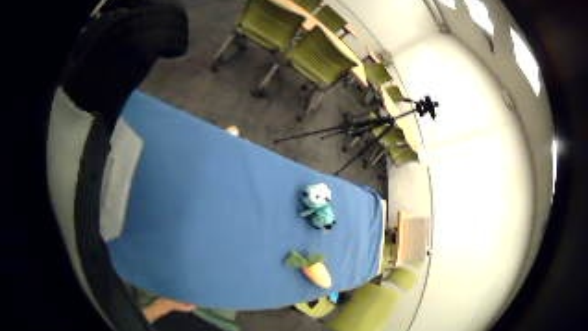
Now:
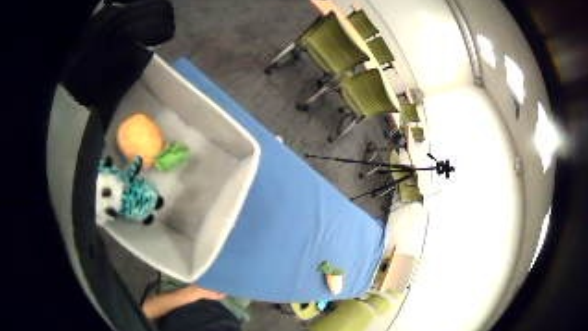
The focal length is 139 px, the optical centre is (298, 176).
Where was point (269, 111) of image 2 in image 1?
[225, 107]
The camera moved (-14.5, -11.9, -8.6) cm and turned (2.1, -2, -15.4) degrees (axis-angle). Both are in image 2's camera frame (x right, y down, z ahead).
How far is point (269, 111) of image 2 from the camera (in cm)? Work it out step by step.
In image 1: (225, 107)
Lens distortion: too large to triangulate
Depth by eye ≈ 114.4 cm
